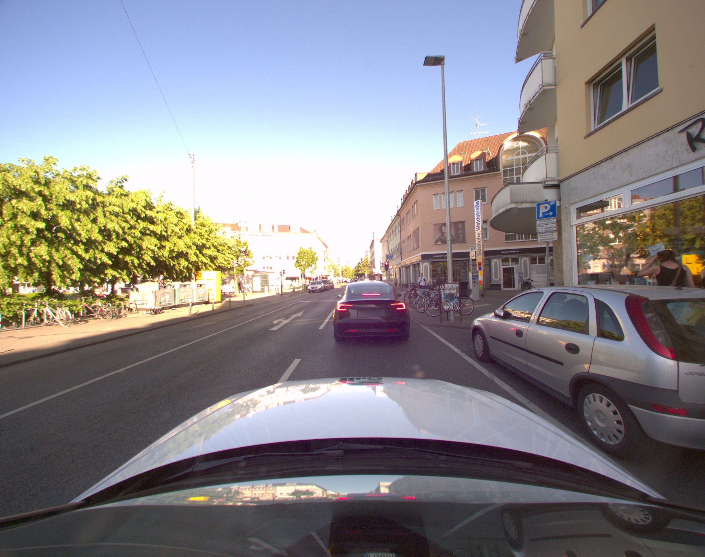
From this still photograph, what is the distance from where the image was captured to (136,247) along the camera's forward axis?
45.1 ft

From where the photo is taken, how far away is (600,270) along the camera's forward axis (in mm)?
7365

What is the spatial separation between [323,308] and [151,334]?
7.08 metres

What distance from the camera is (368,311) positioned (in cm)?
583

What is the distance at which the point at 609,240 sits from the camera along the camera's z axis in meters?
8.22

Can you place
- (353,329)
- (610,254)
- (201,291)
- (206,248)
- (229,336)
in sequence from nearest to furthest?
(353,329) < (229,336) < (610,254) < (201,291) < (206,248)

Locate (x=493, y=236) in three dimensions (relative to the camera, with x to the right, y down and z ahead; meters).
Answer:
(12.91, -3.75, 24.96)

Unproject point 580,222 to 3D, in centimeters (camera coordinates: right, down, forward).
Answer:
(662, -160, 785)

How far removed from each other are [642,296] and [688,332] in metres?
0.39

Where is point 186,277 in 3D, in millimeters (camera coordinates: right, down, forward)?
(-12728, 61, 19650)

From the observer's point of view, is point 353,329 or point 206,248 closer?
point 353,329

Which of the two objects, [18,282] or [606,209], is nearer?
[606,209]

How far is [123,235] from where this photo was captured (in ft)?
43.1

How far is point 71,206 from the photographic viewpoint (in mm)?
12045

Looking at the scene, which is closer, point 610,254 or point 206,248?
point 610,254

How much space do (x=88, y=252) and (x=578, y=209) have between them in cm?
1950

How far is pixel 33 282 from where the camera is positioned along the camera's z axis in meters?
9.99

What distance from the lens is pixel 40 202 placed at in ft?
32.7

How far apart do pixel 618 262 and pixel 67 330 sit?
18.0 m

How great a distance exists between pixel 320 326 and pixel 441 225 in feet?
70.7

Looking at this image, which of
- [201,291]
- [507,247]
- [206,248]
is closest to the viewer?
[201,291]

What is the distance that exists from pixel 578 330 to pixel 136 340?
10236 millimetres

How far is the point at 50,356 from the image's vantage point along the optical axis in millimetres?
6435
